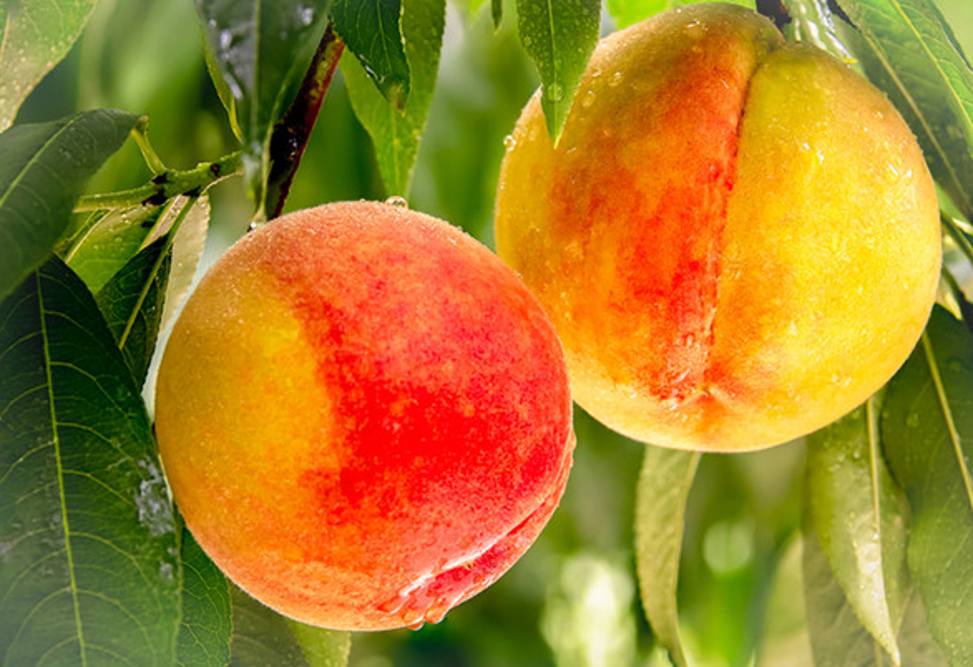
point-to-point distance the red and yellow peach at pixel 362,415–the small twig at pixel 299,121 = 6.6 cm.
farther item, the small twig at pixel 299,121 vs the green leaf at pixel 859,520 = The green leaf.
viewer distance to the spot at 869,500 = 35.4 cm.
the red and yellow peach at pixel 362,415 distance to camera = 24.7 cm.
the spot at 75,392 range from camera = 25.9 cm.
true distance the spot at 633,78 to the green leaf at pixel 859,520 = 12.0 cm.
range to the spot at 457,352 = 25.2 cm.
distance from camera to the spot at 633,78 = 29.1 cm.
